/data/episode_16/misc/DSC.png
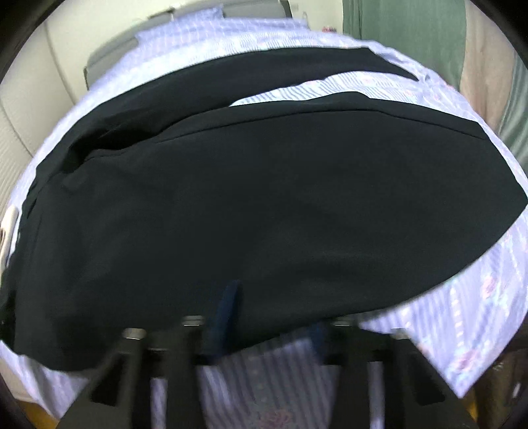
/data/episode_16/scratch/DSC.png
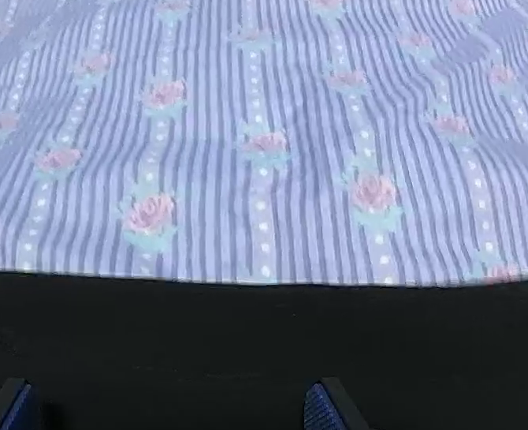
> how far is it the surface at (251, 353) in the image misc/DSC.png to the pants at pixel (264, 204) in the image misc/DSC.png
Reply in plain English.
The actual distance between the surface at (251, 353) in the image misc/DSC.png and the pants at pixel (264, 204) in the image misc/DSC.png is close to 9.5cm.
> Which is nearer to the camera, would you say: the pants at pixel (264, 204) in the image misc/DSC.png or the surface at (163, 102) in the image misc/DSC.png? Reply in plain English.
In the depth comparison of the pants at pixel (264, 204) in the image misc/DSC.png and the surface at (163, 102) in the image misc/DSC.png, the closer one is the pants at pixel (264, 204) in the image misc/DSC.png.
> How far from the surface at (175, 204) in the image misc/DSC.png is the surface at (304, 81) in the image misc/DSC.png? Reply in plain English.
Between the surface at (304, 81) in the image misc/DSC.png and the surface at (175, 204) in the image misc/DSC.png, the distance is 22.3cm.
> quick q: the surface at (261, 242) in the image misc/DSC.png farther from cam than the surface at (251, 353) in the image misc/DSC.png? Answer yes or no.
yes
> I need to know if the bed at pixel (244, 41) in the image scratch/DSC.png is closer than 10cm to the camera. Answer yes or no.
no
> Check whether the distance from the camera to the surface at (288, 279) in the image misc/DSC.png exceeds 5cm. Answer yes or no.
yes
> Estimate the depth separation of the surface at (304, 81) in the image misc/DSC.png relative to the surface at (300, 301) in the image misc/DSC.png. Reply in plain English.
Compared with the surface at (300, 301) in the image misc/DSC.png, the surface at (304, 81) in the image misc/DSC.png is farther from the lens by 10.8cm.
